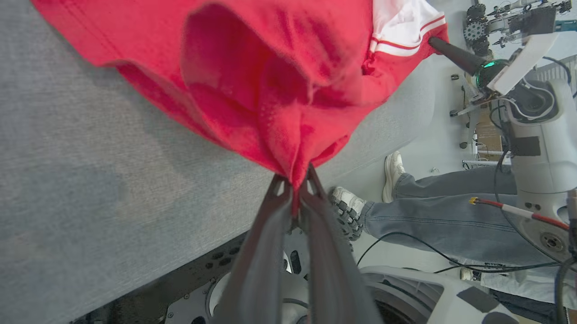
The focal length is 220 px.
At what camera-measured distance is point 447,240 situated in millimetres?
611

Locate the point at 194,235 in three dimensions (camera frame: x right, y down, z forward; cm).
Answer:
(-7.7, 6.6, 18.0)

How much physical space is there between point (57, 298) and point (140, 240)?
5.5cm

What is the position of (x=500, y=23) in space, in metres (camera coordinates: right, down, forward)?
(2.445, -1.527, 2.397)

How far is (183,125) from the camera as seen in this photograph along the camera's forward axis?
0.515 ft

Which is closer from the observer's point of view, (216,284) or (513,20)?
(216,284)

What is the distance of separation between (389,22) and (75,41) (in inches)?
11.87

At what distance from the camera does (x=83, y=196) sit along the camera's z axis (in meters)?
0.127

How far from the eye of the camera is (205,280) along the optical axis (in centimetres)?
35.9

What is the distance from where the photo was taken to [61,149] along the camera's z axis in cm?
11.7

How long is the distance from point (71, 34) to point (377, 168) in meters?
1.066

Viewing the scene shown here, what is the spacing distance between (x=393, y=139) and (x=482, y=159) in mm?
2714

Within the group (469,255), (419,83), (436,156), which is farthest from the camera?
(436,156)

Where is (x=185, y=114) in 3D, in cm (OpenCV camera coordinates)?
(-6.8, -2.7, 14.6)

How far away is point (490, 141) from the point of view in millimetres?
2225

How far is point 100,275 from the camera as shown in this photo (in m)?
0.140

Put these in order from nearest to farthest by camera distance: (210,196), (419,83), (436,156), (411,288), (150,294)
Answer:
(210,196)
(411,288)
(150,294)
(419,83)
(436,156)

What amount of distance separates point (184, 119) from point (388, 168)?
42.07 inches

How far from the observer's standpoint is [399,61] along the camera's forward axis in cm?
28.6

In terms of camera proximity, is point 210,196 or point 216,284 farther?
point 216,284

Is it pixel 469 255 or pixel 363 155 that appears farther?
pixel 469 255

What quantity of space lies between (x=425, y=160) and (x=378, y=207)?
1060 mm

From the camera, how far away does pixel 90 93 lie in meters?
0.123
